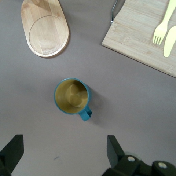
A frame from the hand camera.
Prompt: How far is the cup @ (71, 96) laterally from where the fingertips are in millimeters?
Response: Right 4 mm

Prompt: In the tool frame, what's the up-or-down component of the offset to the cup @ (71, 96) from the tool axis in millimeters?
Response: Up 20 mm

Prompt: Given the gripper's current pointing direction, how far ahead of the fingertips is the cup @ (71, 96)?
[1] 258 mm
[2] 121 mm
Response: [1] 258 mm

